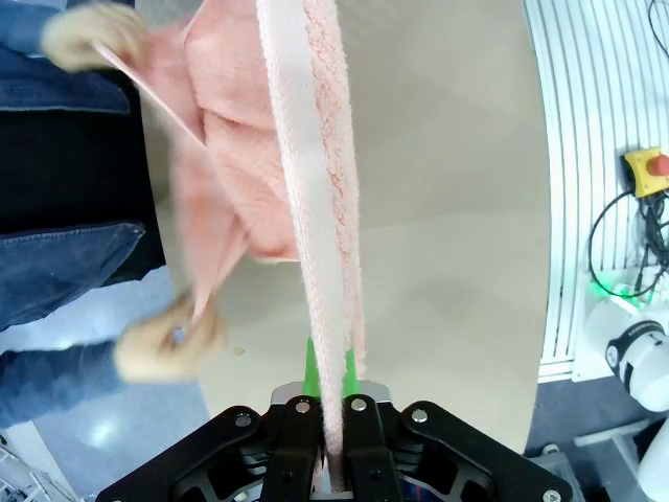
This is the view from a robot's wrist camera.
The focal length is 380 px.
### Is the spot at pixel 31,296 located more distant from the camera compared to the spot at pixel 72,447?
A: Yes
B: No
B

### Who is nearer to the camera, the spot at pixel 589,384 or the spot at pixel 460,50?
A: the spot at pixel 460,50
B: the spot at pixel 589,384
A

### From this vantage point, how far off is the spot at pixel 122,435?
A: 99 centimetres
B: 429 centimetres
C: 206 centimetres
C

### Give me the depth of the spot at pixel 567,398.
A: 150 centimetres
B: 237 centimetres
A

### Let me know whether the spot at pixel 372,169 is farther from the camera than 30 centimetres.
A: No
B: Yes
B

